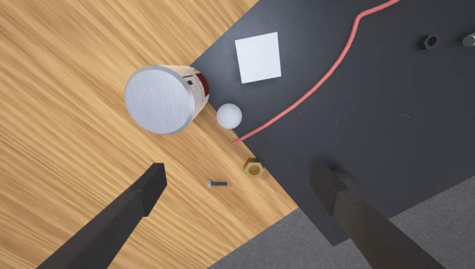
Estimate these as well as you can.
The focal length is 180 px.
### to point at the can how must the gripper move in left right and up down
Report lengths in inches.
left 2.9, up 1.9

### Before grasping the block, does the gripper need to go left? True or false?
False

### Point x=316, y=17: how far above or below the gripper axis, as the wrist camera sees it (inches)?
up 5.7

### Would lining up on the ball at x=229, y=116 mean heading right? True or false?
False

